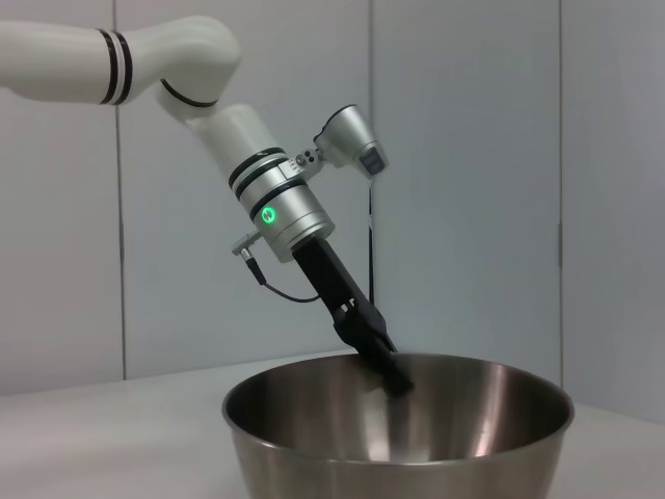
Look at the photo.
Question: When you look at this picture and think about how far things are from the camera, which would you say is nearer, the bowl @ (405, 437) or the spot at (640, 186)? Reply in plain English.
Answer: The nearer to the camera, of the bowl @ (405, 437) and the spot at (640, 186), is the bowl @ (405, 437).

Question: When you look at this picture and think about how far things are from the camera, which would you say is nearer, the spot at (232, 466) or the spot at (197, 243)? Reply in plain English.
Answer: The nearer to the camera, of the spot at (232, 466) and the spot at (197, 243), is the spot at (232, 466).

Question: When you look at this picture and think about how far things are from the camera, which would you say is nearer, the spot at (562, 109) or the spot at (45, 477)? Reply in plain English.
Answer: The nearer to the camera, of the spot at (562, 109) and the spot at (45, 477), is the spot at (45, 477).

Question: When you look at this picture and think about how far things are from the camera, which would you say is nearer, the spot at (406, 198) or the spot at (82, 133)? Reply in plain English.
Answer: The nearer to the camera, of the spot at (406, 198) and the spot at (82, 133), is the spot at (82, 133).

Question: How far is it from the bowl @ (405, 437) over to the spot at (406, 198) in centimetres? Reply in plain English.
Answer: The 3D distance between the bowl @ (405, 437) and the spot at (406, 198) comes to 51.6 centimetres.

Question: Please give distance of the spot at (562, 109) from the spot at (232, 466). Measure in centimetres. Reply in plain English.
Answer: distance from the spot at (562, 109) to the spot at (232, 466) is roughly 50.7 centimetres

